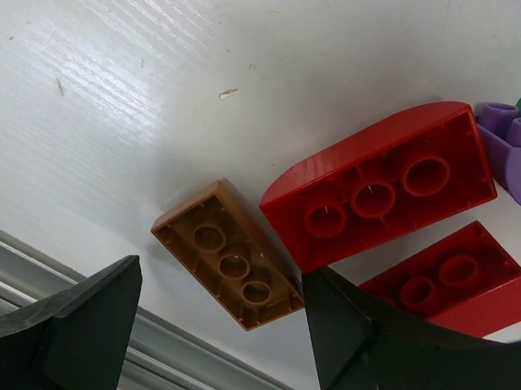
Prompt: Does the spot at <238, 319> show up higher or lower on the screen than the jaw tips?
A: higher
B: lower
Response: B

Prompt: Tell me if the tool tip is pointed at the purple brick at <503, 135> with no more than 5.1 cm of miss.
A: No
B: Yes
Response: A

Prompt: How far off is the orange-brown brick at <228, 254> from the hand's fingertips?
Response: 1.2 cm

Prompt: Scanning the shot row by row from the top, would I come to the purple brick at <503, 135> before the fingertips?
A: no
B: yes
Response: B

